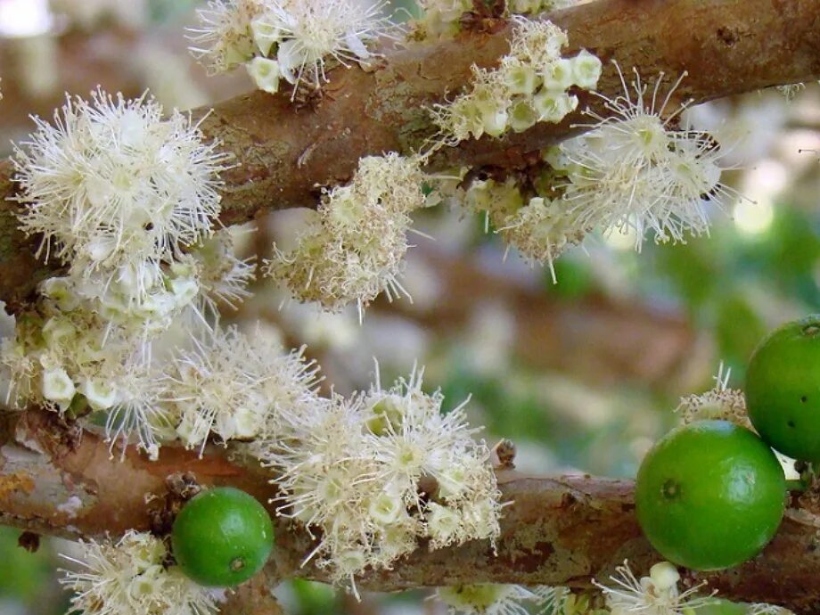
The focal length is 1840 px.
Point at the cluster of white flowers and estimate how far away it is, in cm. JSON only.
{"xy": [612, 180], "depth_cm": 20.7}
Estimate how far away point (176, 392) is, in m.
0.215
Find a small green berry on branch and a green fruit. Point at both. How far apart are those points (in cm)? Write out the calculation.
Small green berry on branch: at (223, 537), depth ≈ 19.9 cm
Green fruit: at (709, 495), depth ≈ 18.9 cm
Offset across the image ≈ 5.2 cm
Depth offset = 19.9 − 18.9 = 1.0 cm
Straight-line distance = √(offset across the image² + depth offset²) = √(5.2² + 1.0²) = 5.3 cm
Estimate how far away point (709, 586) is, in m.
0.205
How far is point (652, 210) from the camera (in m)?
0.213
